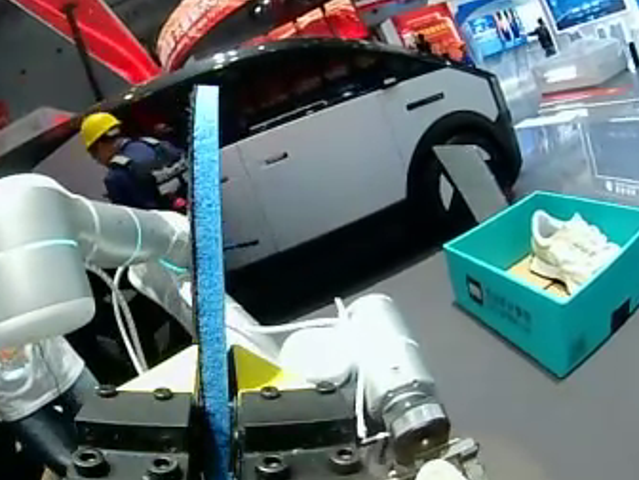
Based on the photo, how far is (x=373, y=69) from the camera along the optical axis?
2.728 metres

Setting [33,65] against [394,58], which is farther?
[33,65]

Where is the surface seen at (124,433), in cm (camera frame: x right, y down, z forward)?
(-3.9, 4.3, 7.2)

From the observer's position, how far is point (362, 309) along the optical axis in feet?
2.006

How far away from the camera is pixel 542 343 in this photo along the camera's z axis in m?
0.558

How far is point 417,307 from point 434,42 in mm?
6780

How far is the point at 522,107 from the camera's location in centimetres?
550.4

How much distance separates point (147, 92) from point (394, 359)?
266.9 cm

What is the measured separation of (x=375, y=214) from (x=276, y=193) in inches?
29.24

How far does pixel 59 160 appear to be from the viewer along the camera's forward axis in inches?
92.48

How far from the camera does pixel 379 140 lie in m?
2.794

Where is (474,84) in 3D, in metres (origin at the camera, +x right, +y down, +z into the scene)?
(1.294, -1.162, 2.888)

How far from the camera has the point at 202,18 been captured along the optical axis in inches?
213.61

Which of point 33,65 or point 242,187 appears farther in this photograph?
point 33,65

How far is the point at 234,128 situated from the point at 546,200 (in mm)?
2275

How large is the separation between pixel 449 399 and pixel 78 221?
2.003 ft

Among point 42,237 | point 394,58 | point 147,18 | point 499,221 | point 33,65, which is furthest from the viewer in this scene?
point 147,18

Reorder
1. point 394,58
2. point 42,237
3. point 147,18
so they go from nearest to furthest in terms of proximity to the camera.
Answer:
1. point 42,237
2. point 394,58
3. point 147,18

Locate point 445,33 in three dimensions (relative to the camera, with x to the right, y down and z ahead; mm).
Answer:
(2479, -3543, 6365)

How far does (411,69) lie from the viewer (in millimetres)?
2767

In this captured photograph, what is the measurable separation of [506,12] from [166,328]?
25.067ft

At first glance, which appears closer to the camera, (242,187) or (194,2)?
(242,187)

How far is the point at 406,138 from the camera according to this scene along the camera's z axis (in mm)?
2840
